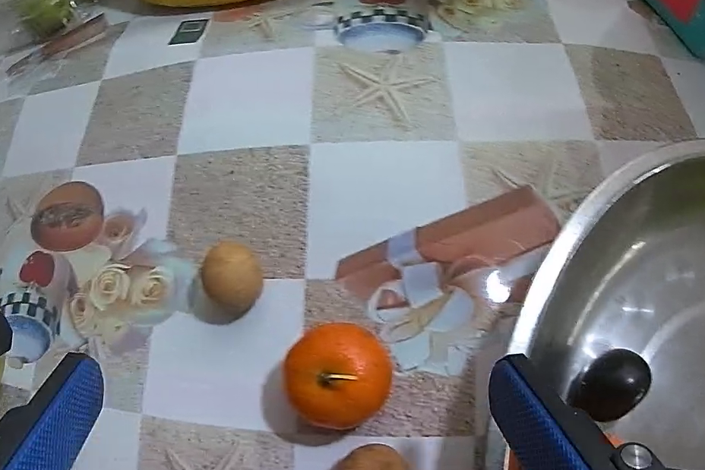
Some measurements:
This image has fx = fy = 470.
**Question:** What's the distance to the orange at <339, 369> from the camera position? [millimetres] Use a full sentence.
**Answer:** The z-distance from the camera to the orange at <339, 369> is 143 mm.

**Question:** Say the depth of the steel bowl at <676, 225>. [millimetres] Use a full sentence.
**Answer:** Looking through the camera, the steel bowl at <676, 225> is about 150 mm away.

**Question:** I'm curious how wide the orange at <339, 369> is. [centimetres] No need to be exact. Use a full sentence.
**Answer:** The orange at <339, 369> measures 4 cm across.

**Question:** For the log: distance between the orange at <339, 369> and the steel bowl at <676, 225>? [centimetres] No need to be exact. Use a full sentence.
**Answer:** From the orange at <339, 369> to the steel bowl at <676, 225> it is 16 cm.

